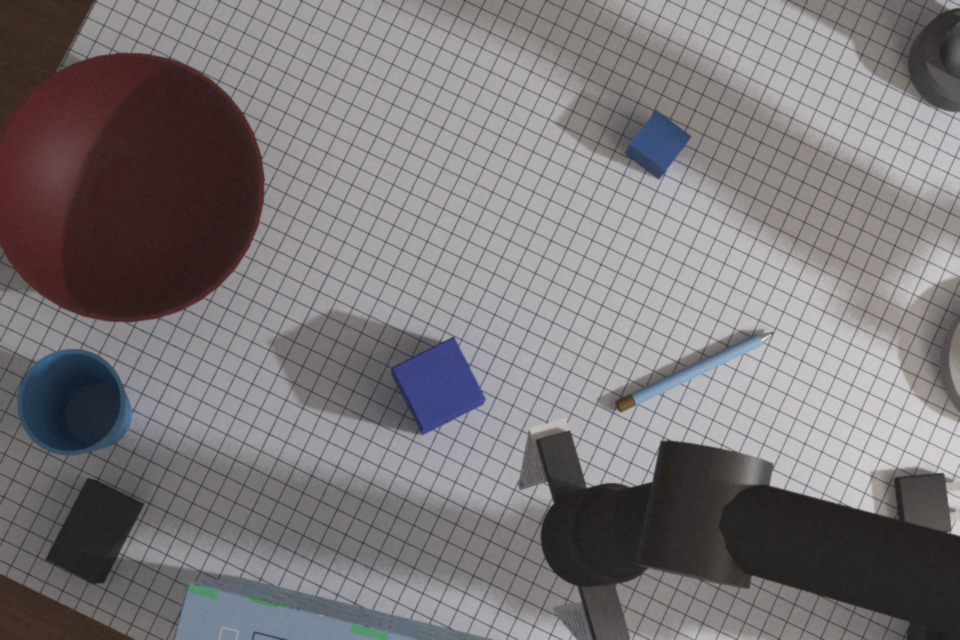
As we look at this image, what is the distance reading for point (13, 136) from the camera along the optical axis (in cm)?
130.0

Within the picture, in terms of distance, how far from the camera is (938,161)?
4.557 feet

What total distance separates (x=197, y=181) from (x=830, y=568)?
65.2 centimetres

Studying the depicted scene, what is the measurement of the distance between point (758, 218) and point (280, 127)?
36.8 centimetres

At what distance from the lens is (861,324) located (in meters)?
1.370

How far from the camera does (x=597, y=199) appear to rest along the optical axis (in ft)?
4.508

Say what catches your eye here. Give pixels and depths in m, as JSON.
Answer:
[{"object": "box", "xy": [94, 531], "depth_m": 1.284}, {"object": "cup", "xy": [73, 403], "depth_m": 1.333}]

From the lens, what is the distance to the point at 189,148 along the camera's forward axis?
1.357 m

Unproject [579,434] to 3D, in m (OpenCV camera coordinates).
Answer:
(0.074, 0.085, 1.350)

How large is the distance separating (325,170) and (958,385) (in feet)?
1.630

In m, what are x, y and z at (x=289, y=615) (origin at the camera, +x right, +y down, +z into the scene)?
(-0.106, 0.164, 1.010)

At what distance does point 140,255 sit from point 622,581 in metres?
0.490

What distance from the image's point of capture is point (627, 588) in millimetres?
1336

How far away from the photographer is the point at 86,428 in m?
1.331

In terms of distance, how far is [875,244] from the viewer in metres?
1.378

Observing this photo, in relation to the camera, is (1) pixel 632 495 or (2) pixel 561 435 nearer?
(1) pixel 632 495

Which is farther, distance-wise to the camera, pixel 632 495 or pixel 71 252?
pixel 71 252

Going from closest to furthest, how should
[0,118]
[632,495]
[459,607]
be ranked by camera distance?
[632,495]
[459,607]
[0,118]
